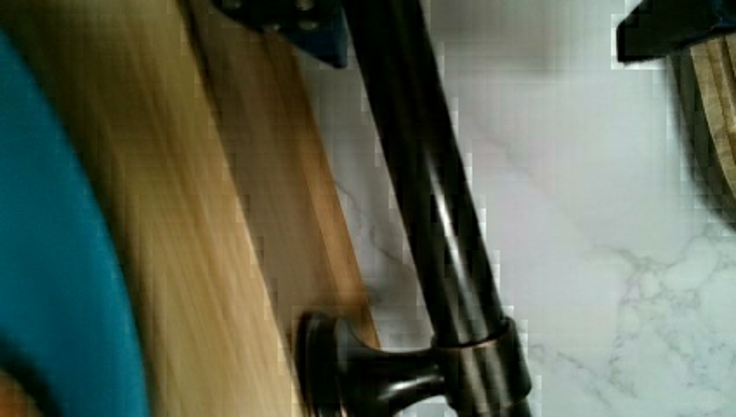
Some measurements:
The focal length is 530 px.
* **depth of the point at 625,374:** 9 inches
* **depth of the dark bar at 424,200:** 6 inches
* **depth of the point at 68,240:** 4 inches
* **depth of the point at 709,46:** 8 inches
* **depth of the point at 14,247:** 4 inches
